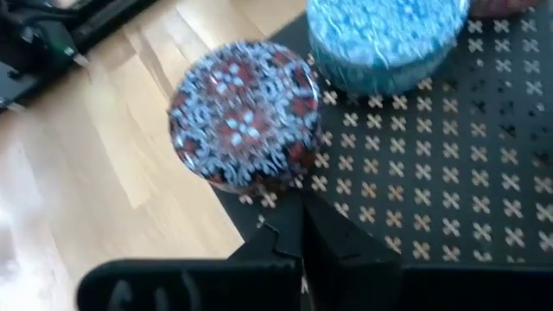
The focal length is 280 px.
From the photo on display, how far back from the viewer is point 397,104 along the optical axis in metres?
0.136

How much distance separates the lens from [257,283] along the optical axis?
34 millimetres

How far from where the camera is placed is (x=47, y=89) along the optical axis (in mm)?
383

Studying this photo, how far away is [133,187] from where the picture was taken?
1.012 ft

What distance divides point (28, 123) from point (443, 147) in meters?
0.477

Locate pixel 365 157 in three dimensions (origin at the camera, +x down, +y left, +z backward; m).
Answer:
(0.001, -0.042, -0.131)

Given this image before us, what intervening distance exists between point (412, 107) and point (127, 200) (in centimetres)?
29.4

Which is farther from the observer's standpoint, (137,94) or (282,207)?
(137,94)

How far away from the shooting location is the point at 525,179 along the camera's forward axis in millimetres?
115

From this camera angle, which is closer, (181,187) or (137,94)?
(181,187)

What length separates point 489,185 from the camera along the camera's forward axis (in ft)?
0.385

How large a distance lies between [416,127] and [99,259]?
32.0cm

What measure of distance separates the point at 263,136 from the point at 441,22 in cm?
7.7

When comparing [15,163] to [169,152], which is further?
[15,163]

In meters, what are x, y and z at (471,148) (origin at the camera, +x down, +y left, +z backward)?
(-0.003, -0.087, -0.123)

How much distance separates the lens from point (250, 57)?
0.111 metres

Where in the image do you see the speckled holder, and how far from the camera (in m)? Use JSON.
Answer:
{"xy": [244, 116], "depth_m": 0.103}

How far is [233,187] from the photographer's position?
10.1 centimetres
